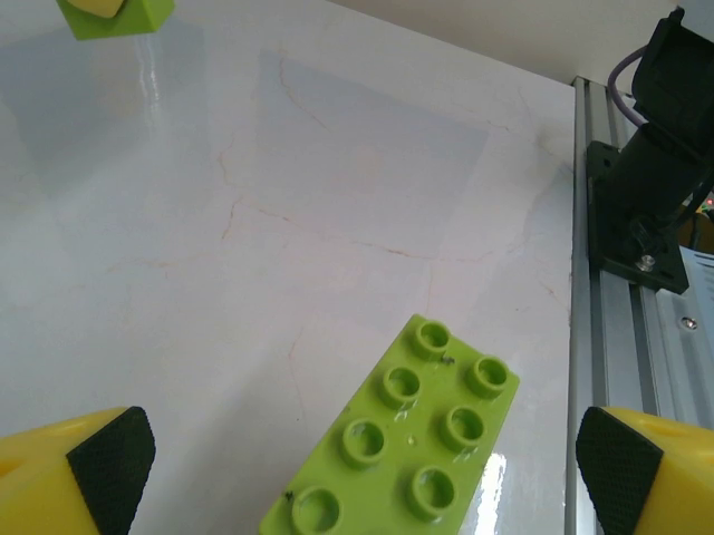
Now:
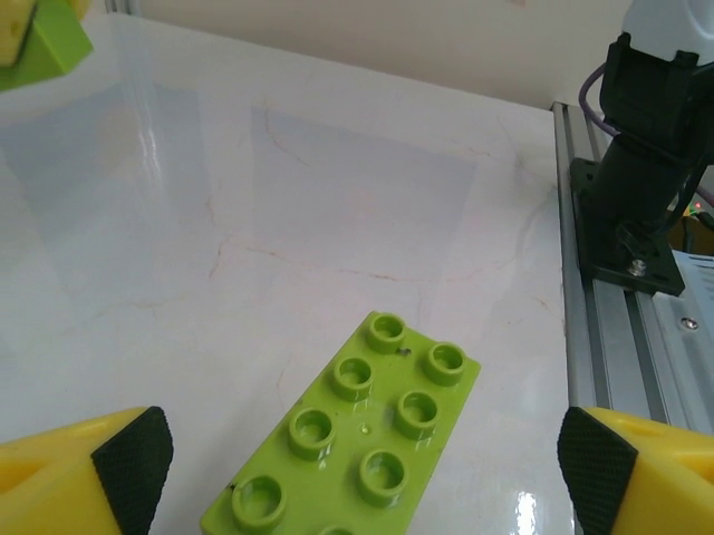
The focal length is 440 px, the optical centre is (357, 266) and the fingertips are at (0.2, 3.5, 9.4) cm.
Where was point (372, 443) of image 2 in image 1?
[419, 456]
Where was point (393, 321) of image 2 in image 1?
[438, 329]
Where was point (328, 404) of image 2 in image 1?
[378, 414]
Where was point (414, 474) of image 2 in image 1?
[459, 489]
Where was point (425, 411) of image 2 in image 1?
[468, 425]
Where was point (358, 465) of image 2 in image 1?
[410, 480]
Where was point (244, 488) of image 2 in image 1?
[303, 501]
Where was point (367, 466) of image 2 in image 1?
[418, 482]
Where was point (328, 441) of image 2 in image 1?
[381, 455]
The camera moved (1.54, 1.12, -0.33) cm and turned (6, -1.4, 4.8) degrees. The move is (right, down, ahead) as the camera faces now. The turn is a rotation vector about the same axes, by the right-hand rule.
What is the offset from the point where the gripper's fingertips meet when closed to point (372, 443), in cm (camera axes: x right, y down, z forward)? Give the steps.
Same point in image 1: (419, 456)
Lens distortion: small
With the camera's turn undone = (419, 456) rotated by (-6, 1.4, -4.8) degrees = (452, 508)
Disparity in x = 452 - 372 = 80 px
Pixels from centre = 452 - 357 = 95 px
Depth = (focal length · move right - pixels from centre · move ahead) / disparity = (440 · 1.54 - 95 · (-0.33)) / 80 = (677.6 - (-31.35)) / 80 = 708.95 / 80 = 8.9 cm
Right of the camera = (x - centre x) · depth / focal length = (372 - 357) · 8.9 / 440 = 0.3 cm
Down from the camera = (y - centre y) · depth / focal length = (443 - 266) · 8.9 / 440 = 3.6 cm
From the fingertips = (right, down, depth) - fingertips = (0.3, 3.6, 8.9) - (0.2, 3.5, 9.4) = (0.1, 0.1, -0.5) cm
Would closing now pinch that exact spot? yes
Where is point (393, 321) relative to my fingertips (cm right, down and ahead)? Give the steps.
Same point in image 1: (438, 329)
Lens distortion: small
With the camera's turn undone = (438, 329) rotated by (-6, 1.4, -4.8) degrees = (458, 370)
Disparity in x = 458 - 393 = 65 px
Pixels from centre = 458 - 357 = 101 px
Depth = (focal length · move right - pixels from centre · move ahead) / disparity = (440 · 1.54 - 101 · (-0.33)) / 65 = (677.6 - (-33.33)) / 65 = 710.93 / 65 = 10.9 cm
Right of the camera = (x - centre x) · depth / focal length = (393 - 357) · 10.9 / 440 = 0.9 cm
Down from the camera = (y - centre y) · depth / focal length = (321 - 266) · 10.9 / 440 = 1.4 cm
From the fingertips = (right, down, depth) - fingertips = (0.9, 1.4, 10.9) - (0.2, 3.5, 9.4) = (0.7, -2.1, 1.5) cm
Would closing now pinch that exact spot? no
